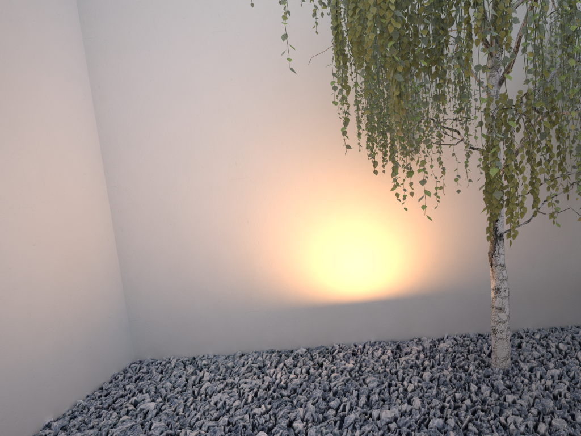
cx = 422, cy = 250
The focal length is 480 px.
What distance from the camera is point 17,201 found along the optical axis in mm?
2295

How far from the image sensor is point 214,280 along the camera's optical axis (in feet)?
10.3

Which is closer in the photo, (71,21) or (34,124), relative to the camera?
(34,124)

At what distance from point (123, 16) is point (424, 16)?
2.24 m

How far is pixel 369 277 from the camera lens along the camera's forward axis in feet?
10.4

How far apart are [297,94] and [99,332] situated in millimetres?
1840

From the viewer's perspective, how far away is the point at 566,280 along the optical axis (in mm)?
3248

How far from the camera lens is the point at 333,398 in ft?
8.11

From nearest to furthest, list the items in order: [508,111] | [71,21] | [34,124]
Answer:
[508,111] → [34,124] → [71,21]

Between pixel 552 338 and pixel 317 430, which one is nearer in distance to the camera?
pixel 317 430

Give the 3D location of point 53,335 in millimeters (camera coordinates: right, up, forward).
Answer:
(-1922, -441, 2477)

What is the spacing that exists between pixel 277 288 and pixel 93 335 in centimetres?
106

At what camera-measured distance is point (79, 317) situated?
2684mm

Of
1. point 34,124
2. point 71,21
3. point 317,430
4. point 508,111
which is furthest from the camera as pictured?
point 71,21

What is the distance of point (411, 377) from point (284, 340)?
1.03 metres

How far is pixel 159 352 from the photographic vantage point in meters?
3.19

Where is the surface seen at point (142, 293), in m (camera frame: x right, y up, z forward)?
(-1.84, -0.28, 3.12)

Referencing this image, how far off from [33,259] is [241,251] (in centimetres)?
105

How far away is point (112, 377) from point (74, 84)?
175 cm

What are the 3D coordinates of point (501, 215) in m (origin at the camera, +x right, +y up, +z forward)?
(0.41, 0.19, 2.60)

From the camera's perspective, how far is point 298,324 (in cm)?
321

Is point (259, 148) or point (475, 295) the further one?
point (475, 295)

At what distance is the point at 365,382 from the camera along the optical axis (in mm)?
2662
